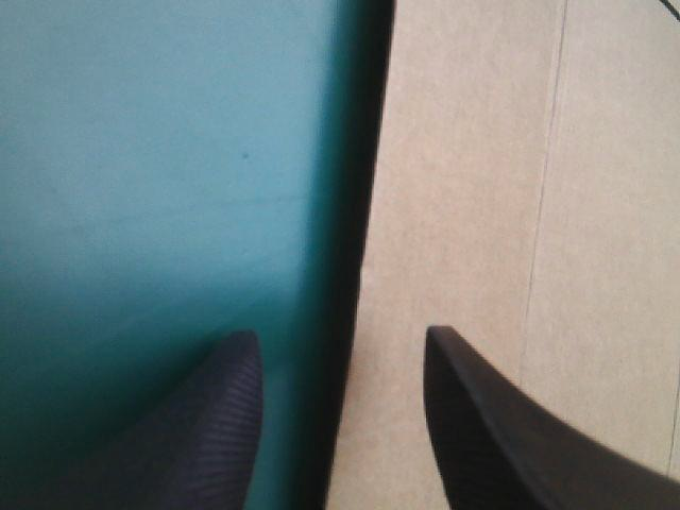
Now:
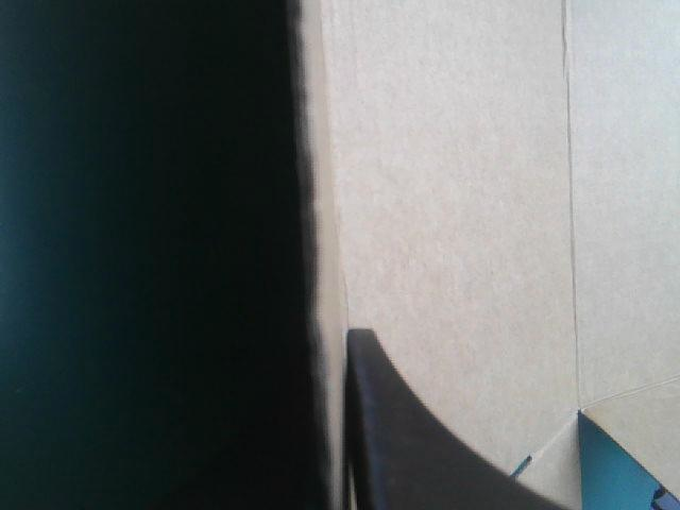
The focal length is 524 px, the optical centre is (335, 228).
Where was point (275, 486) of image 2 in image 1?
on the gripper
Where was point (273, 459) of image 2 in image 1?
on the gripper
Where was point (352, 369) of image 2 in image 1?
on the gripper
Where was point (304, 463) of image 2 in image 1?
on the gripper
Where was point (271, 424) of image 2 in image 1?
on the gripper
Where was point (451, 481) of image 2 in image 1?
on the gripper
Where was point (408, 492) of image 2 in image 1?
on the gripper
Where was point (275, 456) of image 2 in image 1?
on the gripper
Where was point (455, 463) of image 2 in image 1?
on the gripper
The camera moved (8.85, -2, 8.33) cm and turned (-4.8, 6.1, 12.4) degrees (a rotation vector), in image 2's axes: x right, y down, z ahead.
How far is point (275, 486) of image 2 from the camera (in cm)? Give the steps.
Match in image 1: it moves with the camera, so can't triangulate
Depth by eye ≈ 6.3 cm
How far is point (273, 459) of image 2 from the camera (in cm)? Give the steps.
Match in image 1: it moves with the camera, so can't triangulate
Depth by eye ≈ 6.9 cm
